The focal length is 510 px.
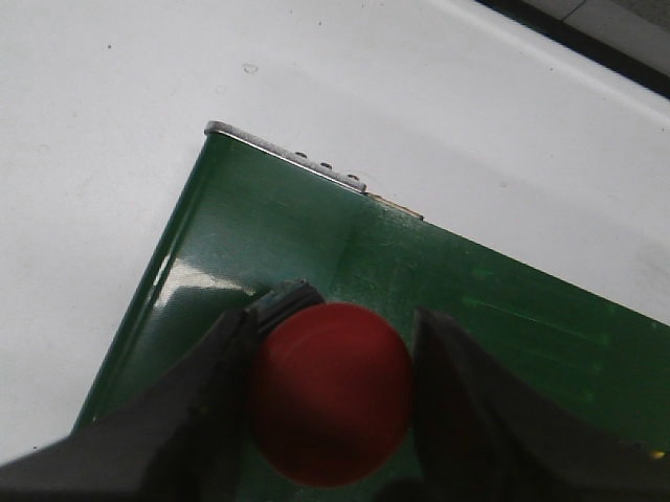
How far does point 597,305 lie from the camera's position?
0.869 feet

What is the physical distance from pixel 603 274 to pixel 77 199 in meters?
0.332

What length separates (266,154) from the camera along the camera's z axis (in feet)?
0.789

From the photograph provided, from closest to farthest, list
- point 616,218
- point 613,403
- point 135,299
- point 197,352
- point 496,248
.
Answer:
point 197,352 < point 135,299 < point 613,403 < point 496,248 < point 616,218

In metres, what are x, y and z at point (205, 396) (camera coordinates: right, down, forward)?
(-0.021, 0.027, 0.083)

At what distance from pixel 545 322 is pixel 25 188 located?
28.3 cm

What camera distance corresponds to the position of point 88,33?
0.988 ft

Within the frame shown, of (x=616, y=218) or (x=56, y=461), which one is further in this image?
(x=616, y=218)

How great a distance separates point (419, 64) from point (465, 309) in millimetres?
175

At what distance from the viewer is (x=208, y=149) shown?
9.46 inches

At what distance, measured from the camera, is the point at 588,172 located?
35.8cm

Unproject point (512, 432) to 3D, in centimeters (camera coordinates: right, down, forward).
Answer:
(2.5, 2.9, 7.2)

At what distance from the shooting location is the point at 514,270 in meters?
0.258

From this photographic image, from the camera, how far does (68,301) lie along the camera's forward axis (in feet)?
0.913

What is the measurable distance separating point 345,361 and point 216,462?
0.106ft

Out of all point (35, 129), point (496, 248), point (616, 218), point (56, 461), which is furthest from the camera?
point (616, 218)

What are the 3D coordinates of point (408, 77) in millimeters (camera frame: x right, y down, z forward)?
(48, -99, 340)

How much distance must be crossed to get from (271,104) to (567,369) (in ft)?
0.728

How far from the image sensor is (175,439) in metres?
0.069

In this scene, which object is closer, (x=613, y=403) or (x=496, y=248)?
(x=613, y=403)

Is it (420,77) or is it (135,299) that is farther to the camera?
(420,77)

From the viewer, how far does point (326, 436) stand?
10.5 cm

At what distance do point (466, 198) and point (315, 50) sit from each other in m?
0.136
